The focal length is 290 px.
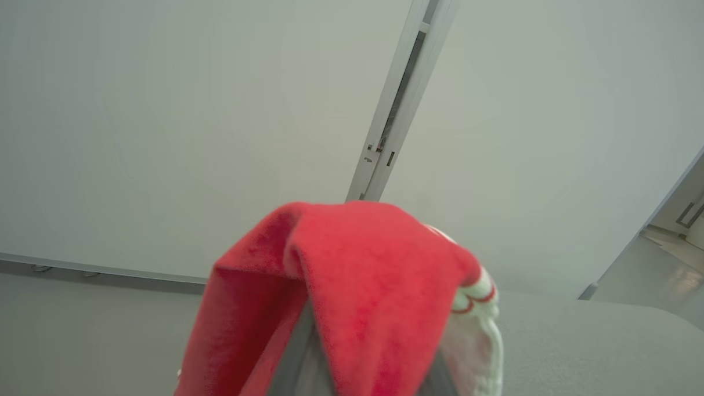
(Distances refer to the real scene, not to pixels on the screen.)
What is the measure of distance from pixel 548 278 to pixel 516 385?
0.732 m

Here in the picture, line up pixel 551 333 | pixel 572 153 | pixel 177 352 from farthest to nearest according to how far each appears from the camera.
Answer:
pixel 572 153
pixel 177 352
pixel 551 333

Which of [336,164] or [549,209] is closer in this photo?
[336,164]

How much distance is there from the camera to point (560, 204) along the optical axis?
0.769 m

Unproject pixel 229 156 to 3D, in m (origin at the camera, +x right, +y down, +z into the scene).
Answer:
(-0.244, -0.083, 0.566)

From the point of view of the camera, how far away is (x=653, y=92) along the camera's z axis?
2.157 feet

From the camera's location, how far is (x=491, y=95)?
1.964 feet

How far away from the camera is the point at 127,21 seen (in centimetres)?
43.2

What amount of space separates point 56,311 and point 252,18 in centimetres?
71.4

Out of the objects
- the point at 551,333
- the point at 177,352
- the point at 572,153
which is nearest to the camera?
the point at 551,333

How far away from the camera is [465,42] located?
1.771 ft

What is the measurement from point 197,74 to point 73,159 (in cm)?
29.4

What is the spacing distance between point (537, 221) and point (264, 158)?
0.736 m

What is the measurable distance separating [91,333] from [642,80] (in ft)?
4.412

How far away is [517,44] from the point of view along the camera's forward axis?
55.7cm

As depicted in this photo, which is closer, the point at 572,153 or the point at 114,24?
the point at 114,24

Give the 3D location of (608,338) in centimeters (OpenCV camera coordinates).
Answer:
(43.2, 23.7, 46.3)

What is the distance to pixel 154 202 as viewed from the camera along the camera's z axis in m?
0.579

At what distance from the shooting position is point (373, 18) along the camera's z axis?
49.9cm

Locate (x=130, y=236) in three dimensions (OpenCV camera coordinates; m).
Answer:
(-0.480, 0.085, 0.606)

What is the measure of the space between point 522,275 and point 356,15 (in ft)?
2.804

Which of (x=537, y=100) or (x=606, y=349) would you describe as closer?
(x=606, y=349)

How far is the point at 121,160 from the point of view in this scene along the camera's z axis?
0.531 metres
